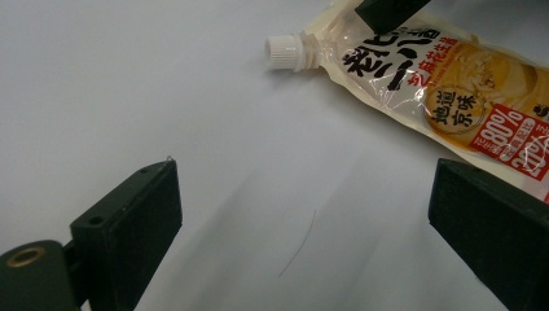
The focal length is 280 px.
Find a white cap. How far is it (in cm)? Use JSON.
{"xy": [285, 51], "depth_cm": 14.9}
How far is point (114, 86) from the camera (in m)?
0.16
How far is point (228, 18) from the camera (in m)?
0.19
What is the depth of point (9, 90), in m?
0.16
